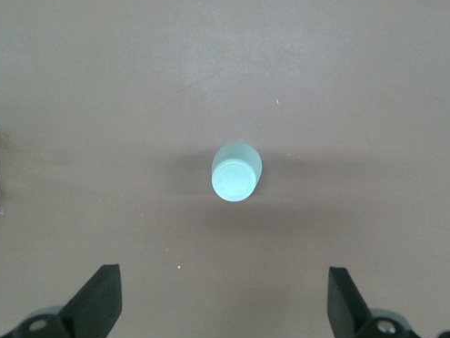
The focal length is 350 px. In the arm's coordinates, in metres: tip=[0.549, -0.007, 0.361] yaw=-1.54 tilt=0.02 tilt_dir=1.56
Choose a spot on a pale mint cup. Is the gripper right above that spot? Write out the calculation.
Pale mint cup: pixel (235, 174)
Where the gripper would land: (244, 169)
Gap right in the picture ≈ -0.011 m
Gap up in the picture ≈ -0.007 m
Picture right, in the arm's axes = (cos(yaw), sin(yaw)) = (cos(-1.54), sin(-1.54)) = (0.031, -1.000)
Picture up, in the arm's axes = (-sin(yaw), cos(yaw)) = (1.000, 0.031)
Move = gap right · picture right + gap up · picture up = -0.011 · (0.031, -1.000) + (-0.007) · (1.000, 0.031) = (-0.007, 0.011) m
Goal = tip + move = (0.549, -0.007) + (-0.007, 0.011) = (0.542, 0.004) m
Length of the move = √((-0.007)² + 0.011²) = 0.013 m
Lined up (within 0.02 m)? 0.013 < 0.02, so yes
